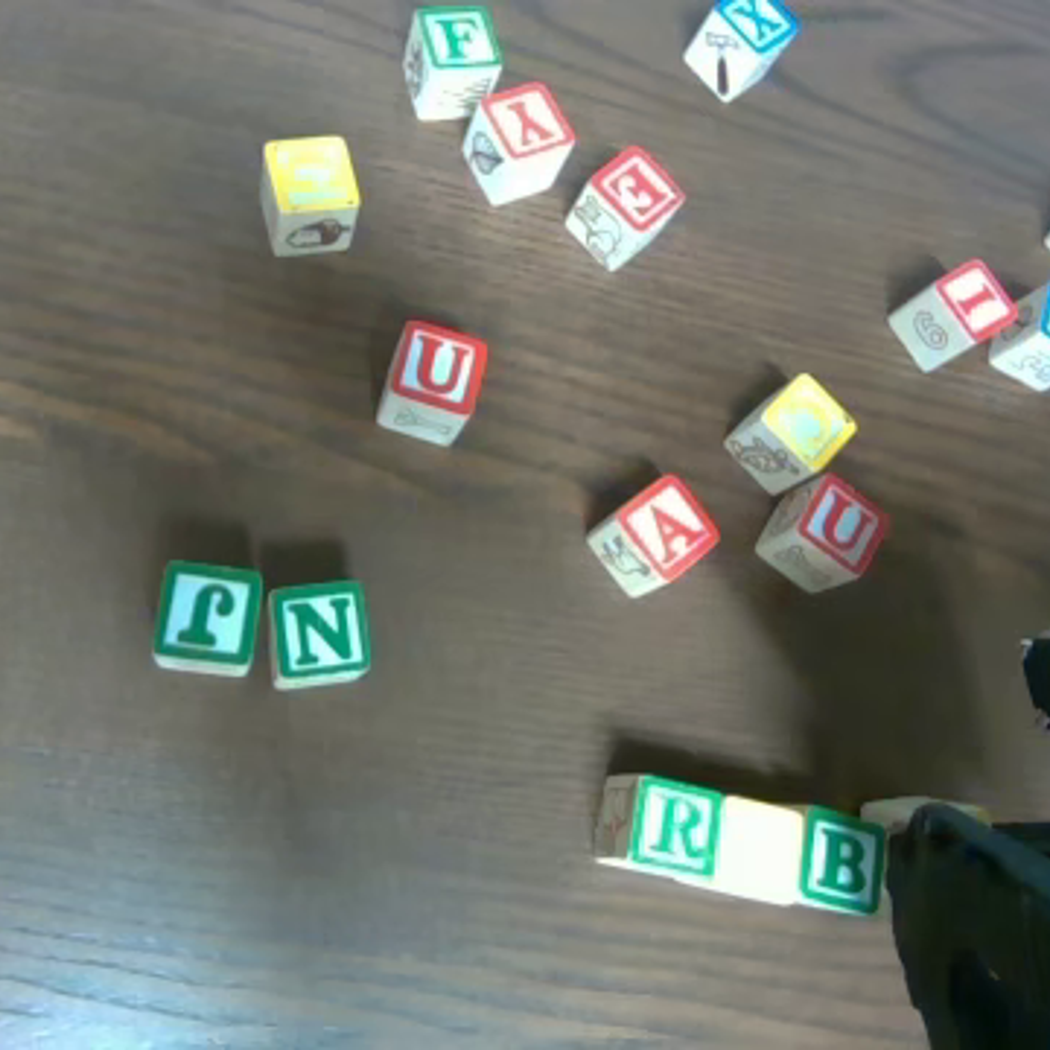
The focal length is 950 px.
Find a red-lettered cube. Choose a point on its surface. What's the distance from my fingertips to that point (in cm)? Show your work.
Where the fingertips would meet: pixel (413, 861), depth ~ 9.5 cm
Red-lettered cube: pixel (654, 538), depth ~ 33.1 cm
Forward = object depth - fingertip depth = 33.1 - 9.5 = 23.6 cm
Right of the fingertips ~ 8.2 cm
Down from the fingertips ~ -3.0 cm
Straight-line distance = sqrt(forward**2 + right**2 + down**2) = sqrt(23.6**2 + 8.2**2 + (-3.0)**2) = 25.2 cm
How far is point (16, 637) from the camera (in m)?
0.309
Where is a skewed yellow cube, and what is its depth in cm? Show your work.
Position in the image: (310, 185)
Edge pixels: (312, 138), (312, 252)
Apparent size = 252 - 138 = 114 px
Real size ~ 4.0 cm
Depth = focal length * real size / apparent size = 950 * 4.0 / 114 = 33.3 cm
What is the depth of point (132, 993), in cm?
28.8
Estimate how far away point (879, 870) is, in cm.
31.6
